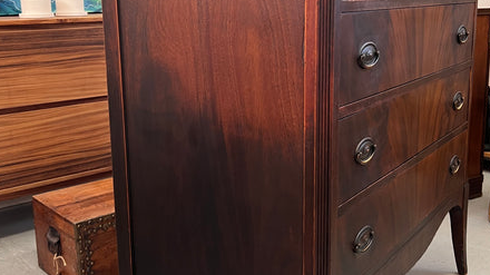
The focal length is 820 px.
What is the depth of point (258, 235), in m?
1.554
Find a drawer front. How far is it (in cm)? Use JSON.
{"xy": [394, 213], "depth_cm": 175.5}
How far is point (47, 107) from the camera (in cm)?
257.7
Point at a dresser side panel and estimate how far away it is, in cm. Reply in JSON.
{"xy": [217, 59], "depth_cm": 152.7}
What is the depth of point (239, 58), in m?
1.500
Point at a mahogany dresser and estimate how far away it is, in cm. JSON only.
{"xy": [282, 53], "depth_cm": 144.7}
